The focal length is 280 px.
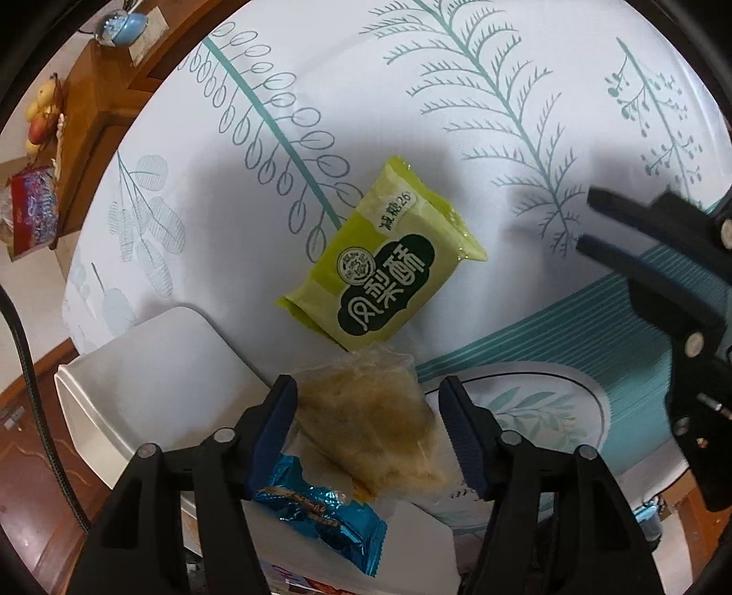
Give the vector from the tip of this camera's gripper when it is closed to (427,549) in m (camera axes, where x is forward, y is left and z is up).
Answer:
(0.021, -0.048, -0.145)

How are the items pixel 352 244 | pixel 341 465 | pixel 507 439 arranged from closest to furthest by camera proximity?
pixel 507 439 → pixel 352 244 → pixel 341 465

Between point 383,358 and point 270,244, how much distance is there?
0.064 meters

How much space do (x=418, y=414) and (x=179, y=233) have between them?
0.453 ft

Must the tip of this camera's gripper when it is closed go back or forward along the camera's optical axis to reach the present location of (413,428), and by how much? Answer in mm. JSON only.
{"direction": "back", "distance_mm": 22}

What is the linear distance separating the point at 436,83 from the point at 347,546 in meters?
0.185

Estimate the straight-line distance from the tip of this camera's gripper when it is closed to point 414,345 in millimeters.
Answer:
33

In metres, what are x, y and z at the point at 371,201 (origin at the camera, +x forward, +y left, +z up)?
(0.093, -0.003, 0.037)

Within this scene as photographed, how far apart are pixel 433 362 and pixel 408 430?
3.1 cm

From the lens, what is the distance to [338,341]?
115 mm

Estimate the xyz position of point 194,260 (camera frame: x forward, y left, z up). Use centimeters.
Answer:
(11.8, 8.1, 2.4)

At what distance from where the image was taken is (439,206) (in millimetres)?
89

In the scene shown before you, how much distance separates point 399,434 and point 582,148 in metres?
0.137

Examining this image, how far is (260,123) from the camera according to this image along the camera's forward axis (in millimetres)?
88

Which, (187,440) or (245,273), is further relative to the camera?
(245,273)

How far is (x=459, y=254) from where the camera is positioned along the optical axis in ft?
0.294

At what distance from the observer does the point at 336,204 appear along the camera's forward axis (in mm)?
97

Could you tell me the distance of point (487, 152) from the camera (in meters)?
0.080

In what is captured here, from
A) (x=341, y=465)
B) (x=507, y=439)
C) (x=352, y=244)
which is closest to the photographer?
(x=507, y=439)

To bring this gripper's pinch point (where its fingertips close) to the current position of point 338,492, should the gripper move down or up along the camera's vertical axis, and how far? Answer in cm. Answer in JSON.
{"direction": "down", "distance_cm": 4.8}

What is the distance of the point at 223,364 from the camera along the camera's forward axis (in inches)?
5.05

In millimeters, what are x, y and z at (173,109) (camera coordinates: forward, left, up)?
(87, 91, 96)

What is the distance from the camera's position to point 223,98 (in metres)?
0.083

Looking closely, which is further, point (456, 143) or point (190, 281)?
point (190, 281)

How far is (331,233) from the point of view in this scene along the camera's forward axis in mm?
102

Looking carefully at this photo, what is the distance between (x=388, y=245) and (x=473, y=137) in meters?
0.050

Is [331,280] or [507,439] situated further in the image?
[331,280]
